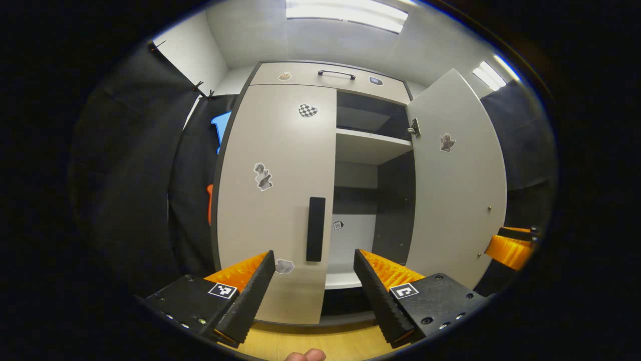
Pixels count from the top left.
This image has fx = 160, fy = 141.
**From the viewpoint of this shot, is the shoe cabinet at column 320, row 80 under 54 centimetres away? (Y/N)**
Y

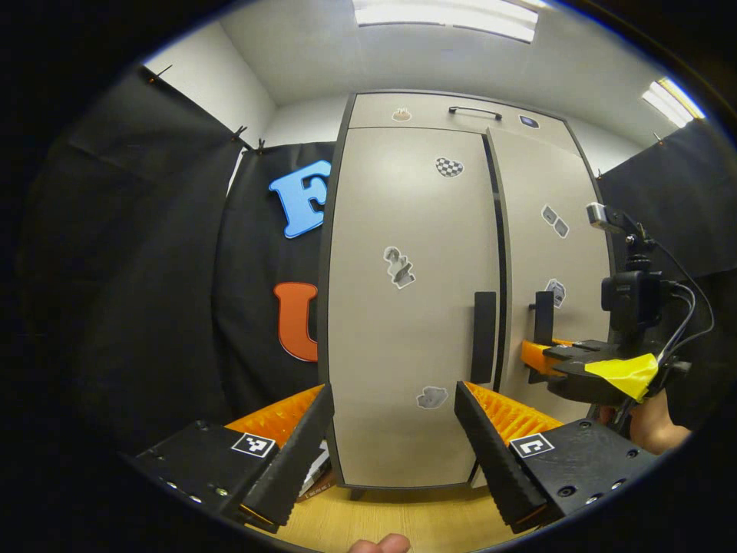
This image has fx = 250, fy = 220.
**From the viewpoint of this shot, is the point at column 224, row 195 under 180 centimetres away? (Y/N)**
Y

